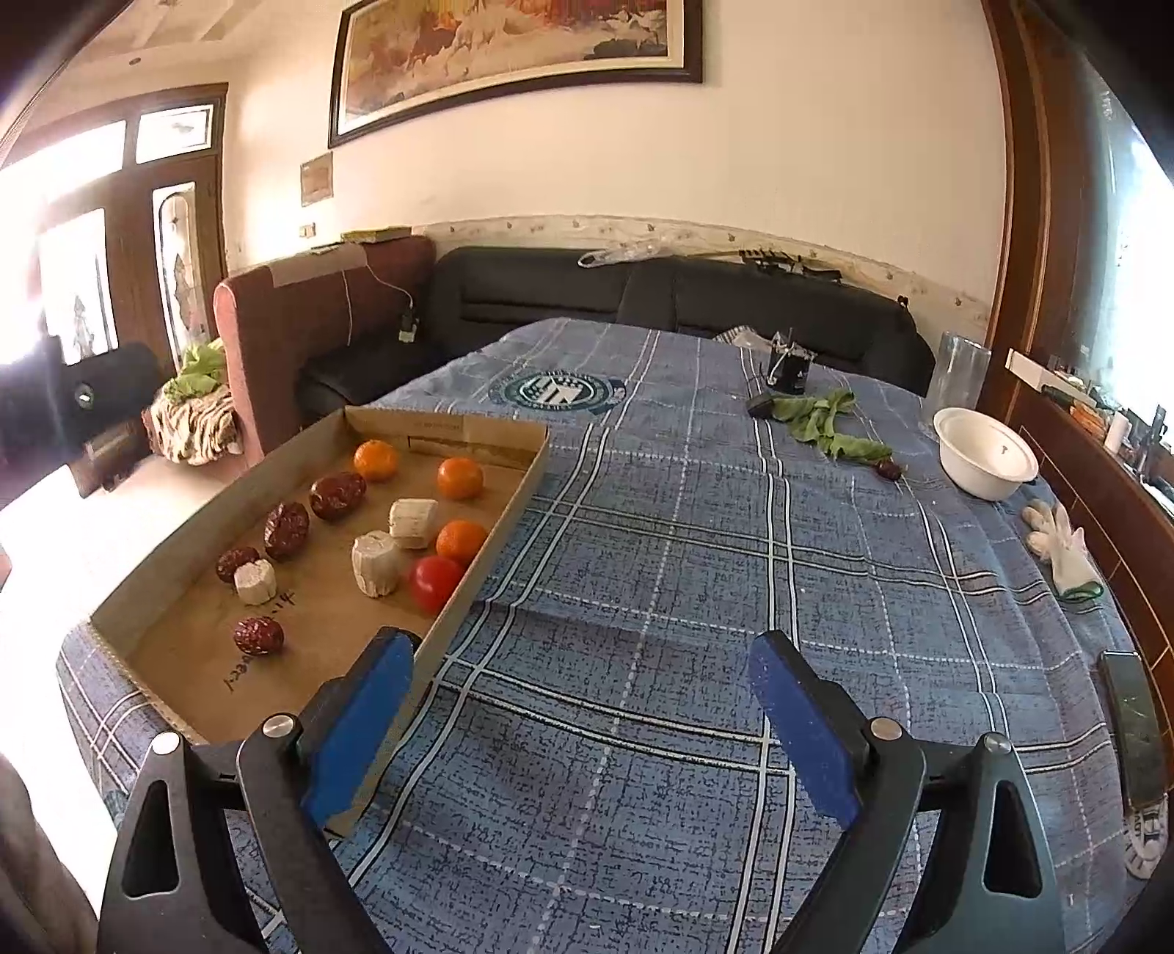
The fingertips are 8 centimeters off the work surface.
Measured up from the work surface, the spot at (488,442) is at 2 centimeters.
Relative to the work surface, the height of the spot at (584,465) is 0 centimeters.
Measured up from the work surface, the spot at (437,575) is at 3 centimeters.
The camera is 19 centimeters above the work surface.
